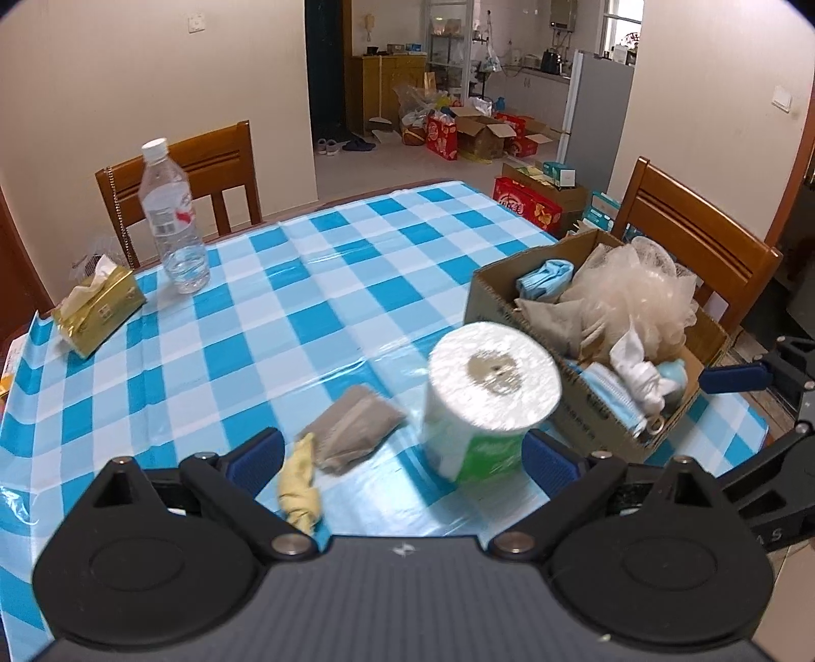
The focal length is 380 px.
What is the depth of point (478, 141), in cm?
283.3
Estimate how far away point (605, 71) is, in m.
1.471
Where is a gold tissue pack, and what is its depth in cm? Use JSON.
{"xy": [97, 311], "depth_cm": 38.3}
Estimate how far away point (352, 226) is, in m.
0.595
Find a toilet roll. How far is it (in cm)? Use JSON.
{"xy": [489, 397], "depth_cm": 25.2}
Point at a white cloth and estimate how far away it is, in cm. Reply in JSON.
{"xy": [636, 372], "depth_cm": 29.7}
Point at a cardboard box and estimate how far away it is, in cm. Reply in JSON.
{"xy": [601, 428], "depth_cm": 28.5}
